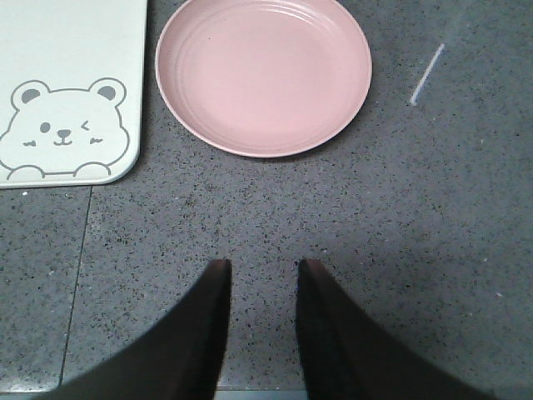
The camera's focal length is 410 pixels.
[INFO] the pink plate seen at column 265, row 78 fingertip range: 30.8 cm
